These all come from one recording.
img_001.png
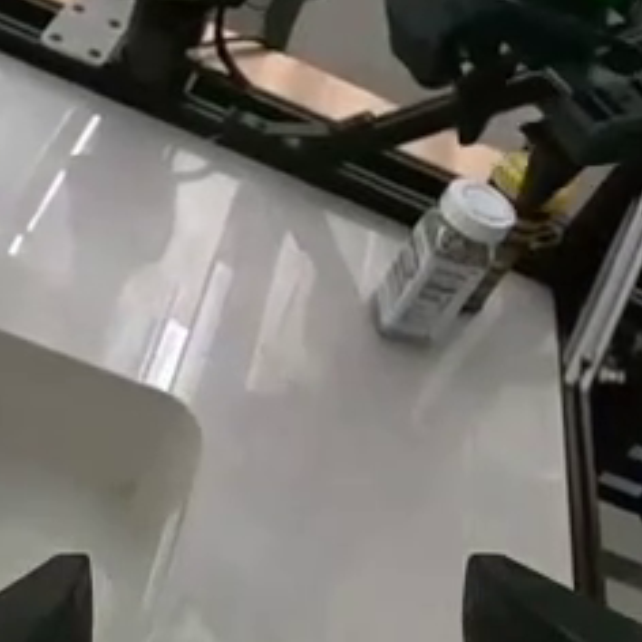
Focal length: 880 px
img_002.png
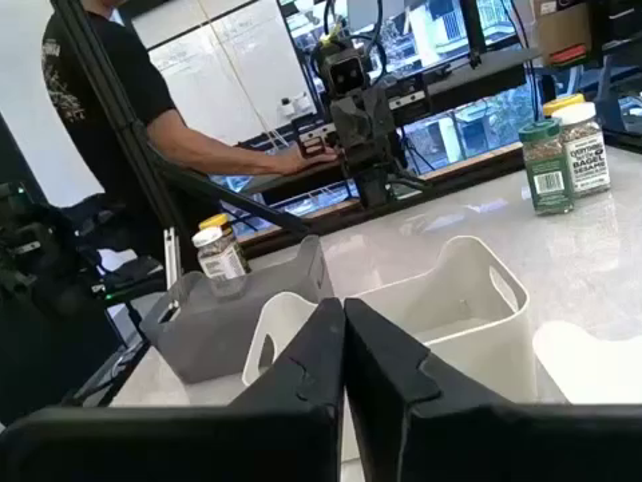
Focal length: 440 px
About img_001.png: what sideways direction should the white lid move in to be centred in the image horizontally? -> left
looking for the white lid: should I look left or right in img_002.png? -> right
